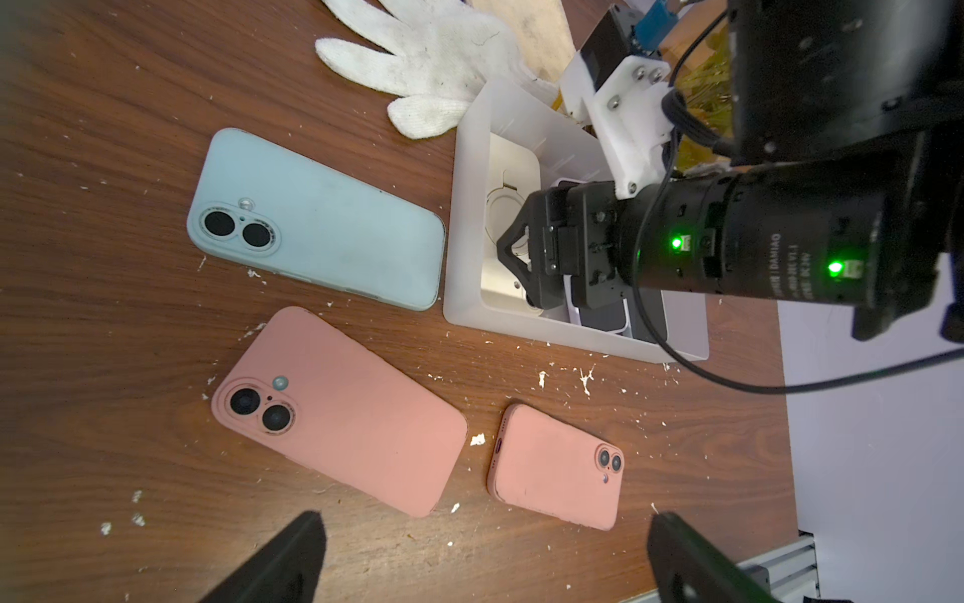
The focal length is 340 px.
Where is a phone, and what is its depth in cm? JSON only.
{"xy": [309, 394], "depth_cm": 21.0}
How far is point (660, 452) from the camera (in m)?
0.39
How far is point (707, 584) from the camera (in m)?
0.07
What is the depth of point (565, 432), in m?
0.31
